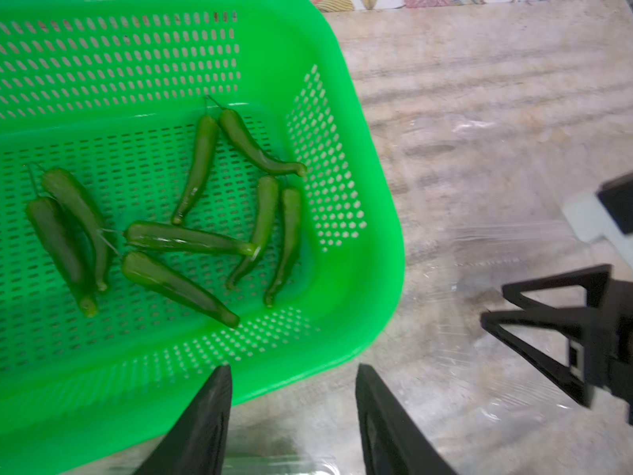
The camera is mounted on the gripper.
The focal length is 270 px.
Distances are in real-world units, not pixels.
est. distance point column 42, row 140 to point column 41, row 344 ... 162 mm
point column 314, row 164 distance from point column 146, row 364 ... 191 mm
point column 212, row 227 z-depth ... 239 mm
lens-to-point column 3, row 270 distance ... 189 mm
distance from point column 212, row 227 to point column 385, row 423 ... 210 mm
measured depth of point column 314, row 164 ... 232 mm
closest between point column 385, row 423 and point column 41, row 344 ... point column 385, row 423
